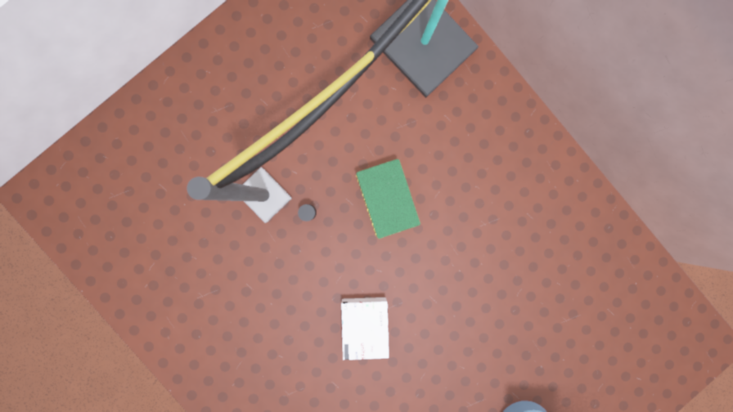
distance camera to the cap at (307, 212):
56.5cm
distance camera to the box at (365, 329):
57.1cm
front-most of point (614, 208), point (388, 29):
point (388, 29)
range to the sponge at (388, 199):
56.8cm
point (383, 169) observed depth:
56.8cm
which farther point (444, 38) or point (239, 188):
point (444, 38)
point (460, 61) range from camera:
58.8cm
